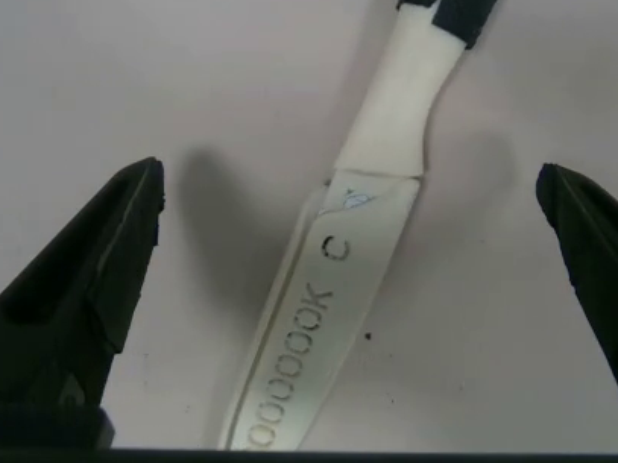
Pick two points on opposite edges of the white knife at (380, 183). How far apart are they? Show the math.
Actual size ≈ 2.4 cm
Endpoints: (336, 164), (415, 198)
Size in pixels = √((415 − 336)² + (198 − 164)²) = 86 px
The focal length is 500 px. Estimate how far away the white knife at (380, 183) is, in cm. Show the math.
Depth = focal length × actual size / size in pixels = 500 × 2.4 / 86 = 14.0 cm
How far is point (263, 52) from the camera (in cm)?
14.5
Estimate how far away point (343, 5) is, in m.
0.146
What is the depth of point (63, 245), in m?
0.089
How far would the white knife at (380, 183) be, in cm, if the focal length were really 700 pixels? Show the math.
Depth = focal length × actual size / size in pixels = 700 × 2.4 / 86 = 19.5 cm
